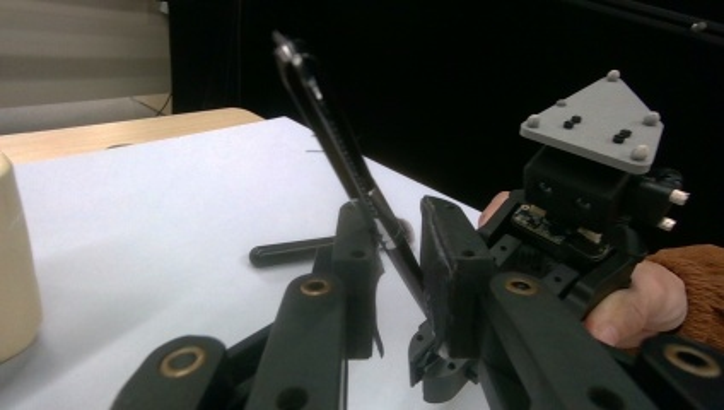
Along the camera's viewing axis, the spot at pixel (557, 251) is 7.3 in out.
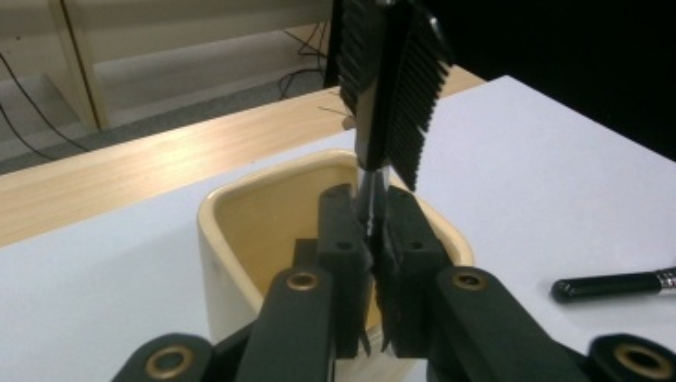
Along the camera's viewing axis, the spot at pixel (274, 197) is 6.6 in out.
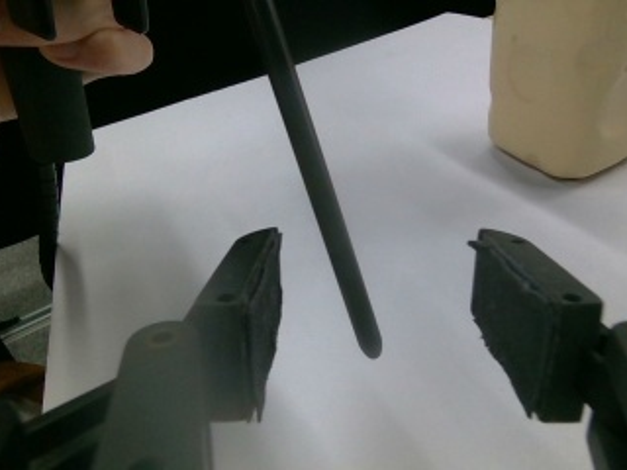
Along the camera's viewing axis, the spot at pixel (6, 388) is 10.4 in out.
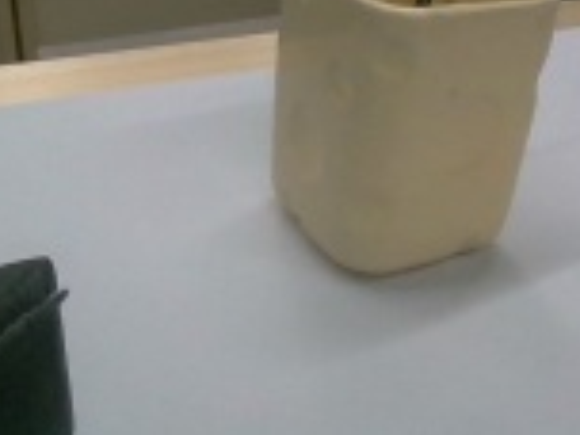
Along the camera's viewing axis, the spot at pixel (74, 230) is 13.2 in out.
